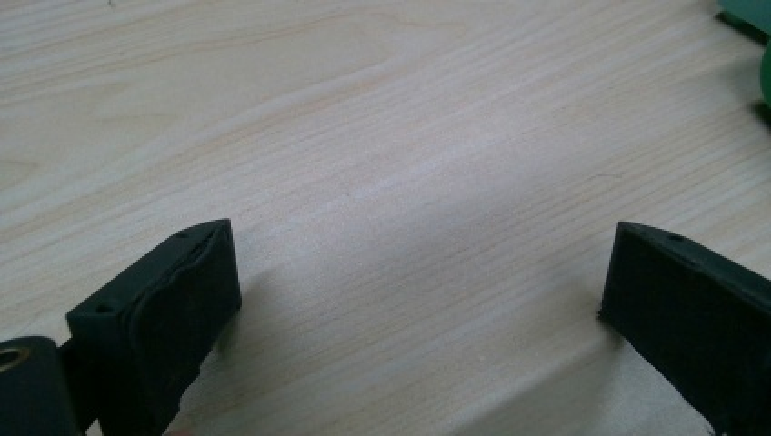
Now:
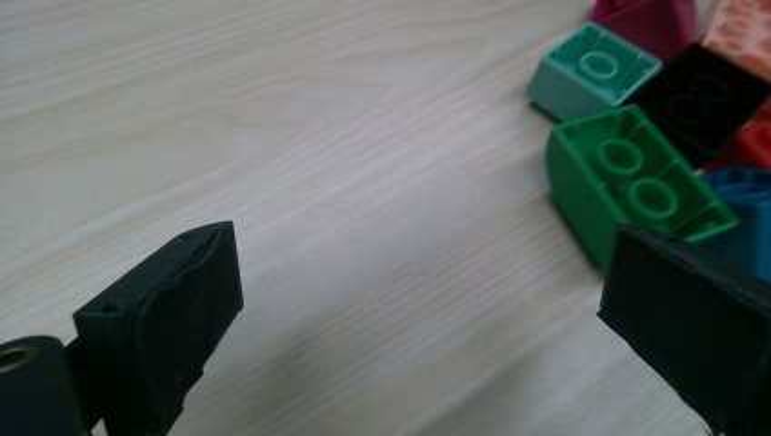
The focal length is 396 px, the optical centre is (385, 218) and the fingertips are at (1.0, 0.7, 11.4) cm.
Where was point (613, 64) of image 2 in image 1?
out of view
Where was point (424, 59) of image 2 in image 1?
out of view
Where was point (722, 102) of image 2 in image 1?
out of view
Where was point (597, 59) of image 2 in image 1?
out of view
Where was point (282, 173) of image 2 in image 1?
[452, 70]
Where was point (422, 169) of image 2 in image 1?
[602, 75]
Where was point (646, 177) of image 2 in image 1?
out of view
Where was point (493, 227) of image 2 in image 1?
[691, 135]
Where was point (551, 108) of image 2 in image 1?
[746, 16]
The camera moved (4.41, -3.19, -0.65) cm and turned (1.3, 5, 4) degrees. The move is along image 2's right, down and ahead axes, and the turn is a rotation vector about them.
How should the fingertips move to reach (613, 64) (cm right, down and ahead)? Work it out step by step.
Match in image 1: out of view, so can't triangulate
Depth ≈ 14.2 cm
Right of the camera = (x - centre x) · depth / focal length = (613 - 385) · 14.2 / 396 = 8.2 cm
Down from the camera = (y - centre y) · depth / focal length = (64 - 218) · 14.2 / 396 = -5.5 cm
From the fingertips = (right, down, depth) - fingertips = (8.2, -5.5, 14.2) - (1.0, 0.7, 11.4) = (7.2, -6.2, 2.8) cm
Between the fingers? no
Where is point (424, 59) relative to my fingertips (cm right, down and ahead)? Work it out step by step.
Match in image 1: out of view, so can't triangulate
Depth ≈ 17.3 cm
Right of the camera = (x - centre x) · depth / focal length = (424 - 385) · 17.3 / 396 = 1.7 cm
Down from the camera = (y - centre y) · depth / focal length = (59 - 218) · 17.3 / 396 = -6.9 cm
From the fingertips = (right, down, depth) - fingertips = (1.7, -6.9, 17.3) - (1.0, 0.7, 11.4) = (0.7, -7.6, 5.9) cm
Between the fingers? no
